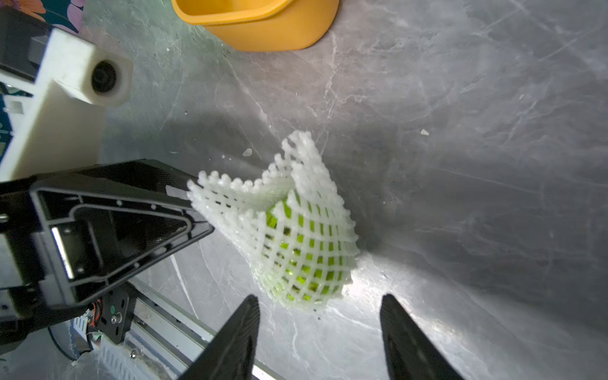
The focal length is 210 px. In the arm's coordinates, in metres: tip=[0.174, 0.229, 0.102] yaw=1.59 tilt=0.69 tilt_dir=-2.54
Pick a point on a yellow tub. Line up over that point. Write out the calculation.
Yellow tub: at (256, 25)
Where the gripper would land: (338, 282)
Error right in the picture ≈ -0.072 m
Error up in the picture ≈ 0.181 m
Picture right, in the arm's axes = (cos(yaw), sin(yaw)) = (cos(1.59), sin(1.59)) = (-0.019, 1.000)
Picture up, in the arm's axes = (-sin(yaw), cos(yaw)) = (-1.000, -0.019)
Move = error right · picture right + error up · picture up = -0.072 · (-0.019, 1.000) + 0.181 · (-1.000, -0.019) = (-0.180, -0.075) m
New position = tip + move = (0.174, 0.229) + (-0.180, -0.075) = (-0.006, 0.154) m
Length of the move = √((-0.180)² + (-0.075)²) = 0.195 m
Already lined up (within 0.02 m)? 0.195 ≥ 0.02, so no
